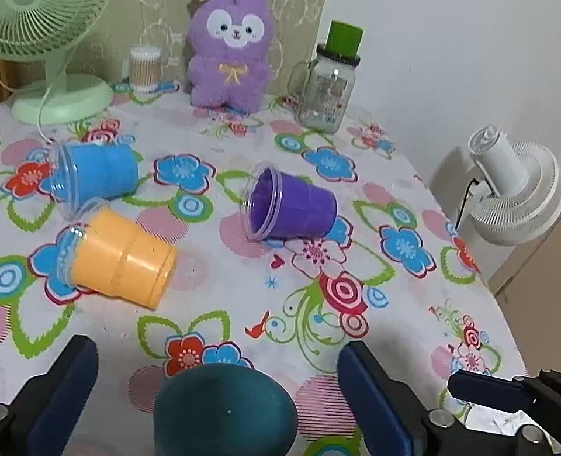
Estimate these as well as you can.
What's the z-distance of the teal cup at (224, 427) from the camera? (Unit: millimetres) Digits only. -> 129
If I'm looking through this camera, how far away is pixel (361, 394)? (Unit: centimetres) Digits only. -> 10.2
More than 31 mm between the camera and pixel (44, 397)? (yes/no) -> yes
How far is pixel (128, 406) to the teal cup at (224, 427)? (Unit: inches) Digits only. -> 5.0
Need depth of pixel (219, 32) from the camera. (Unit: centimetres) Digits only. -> 49.7
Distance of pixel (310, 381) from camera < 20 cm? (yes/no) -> no
